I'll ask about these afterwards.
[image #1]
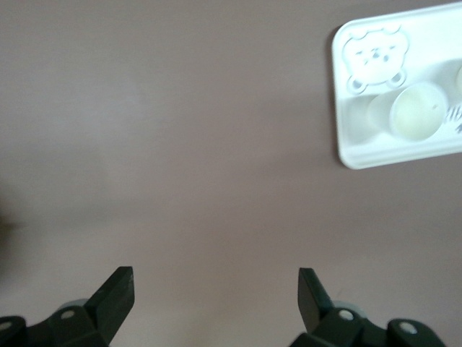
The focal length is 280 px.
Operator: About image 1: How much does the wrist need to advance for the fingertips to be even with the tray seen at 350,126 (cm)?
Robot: Around 29.4 cm forward.
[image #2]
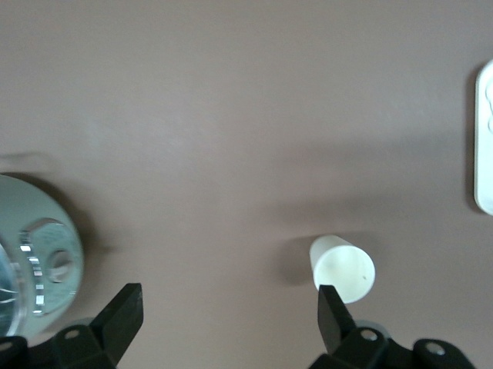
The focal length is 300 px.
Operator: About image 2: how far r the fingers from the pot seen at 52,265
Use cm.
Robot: Approximately 31.5 cm.
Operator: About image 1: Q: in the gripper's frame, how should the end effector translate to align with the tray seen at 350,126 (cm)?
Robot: Shift 19.8 cm to the right and 11.7 cm up.
